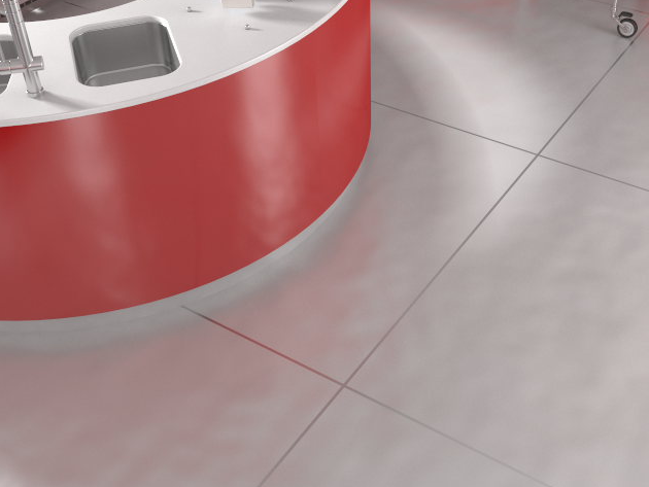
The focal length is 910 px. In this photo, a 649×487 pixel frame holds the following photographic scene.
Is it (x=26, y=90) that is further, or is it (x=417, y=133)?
(x=417, y=133)

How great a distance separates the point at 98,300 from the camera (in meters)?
3.06

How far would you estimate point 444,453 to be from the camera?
8.94ft

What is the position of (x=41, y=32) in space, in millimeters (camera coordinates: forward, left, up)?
(2975, 918, 686)

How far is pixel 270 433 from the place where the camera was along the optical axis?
2.81 m

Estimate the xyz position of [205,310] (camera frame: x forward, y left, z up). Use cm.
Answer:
(322, 42, -23)

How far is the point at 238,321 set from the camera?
3.18 m

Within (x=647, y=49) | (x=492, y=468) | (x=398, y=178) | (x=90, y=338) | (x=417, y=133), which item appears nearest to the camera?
(x=492, y=468)

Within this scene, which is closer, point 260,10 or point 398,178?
point 260,10

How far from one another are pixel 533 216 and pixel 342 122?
0.84 metres

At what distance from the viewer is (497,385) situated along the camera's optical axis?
115 inches

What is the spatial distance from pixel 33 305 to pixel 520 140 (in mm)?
2127

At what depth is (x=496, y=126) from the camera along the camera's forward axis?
13.2 ft

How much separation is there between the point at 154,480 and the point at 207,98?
114 centimetres

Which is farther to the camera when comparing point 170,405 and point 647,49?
point 647,49

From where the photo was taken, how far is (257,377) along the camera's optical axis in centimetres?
298

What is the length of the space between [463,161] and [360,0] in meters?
0.91

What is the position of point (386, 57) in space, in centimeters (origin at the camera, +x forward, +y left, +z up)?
(454, -31, 93)

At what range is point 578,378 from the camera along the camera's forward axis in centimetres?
292

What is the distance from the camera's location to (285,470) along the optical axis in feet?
8.87

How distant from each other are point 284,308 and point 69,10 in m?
2.70

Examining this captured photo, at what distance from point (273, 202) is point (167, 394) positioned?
2.45 ft

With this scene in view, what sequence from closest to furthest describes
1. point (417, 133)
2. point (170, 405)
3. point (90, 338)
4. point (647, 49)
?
point (170, 405) → point (90, 338) → point (417, 133) → point (647, 49)
